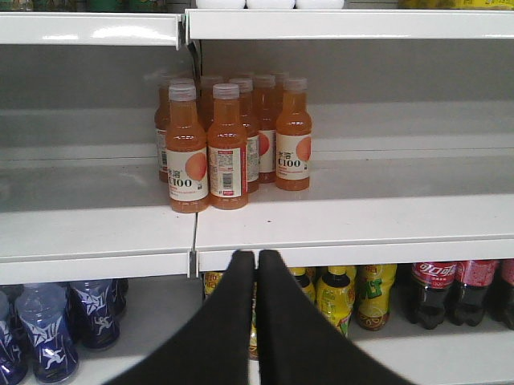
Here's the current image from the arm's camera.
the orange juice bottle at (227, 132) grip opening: 2.3in
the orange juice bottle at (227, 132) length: 7.8in
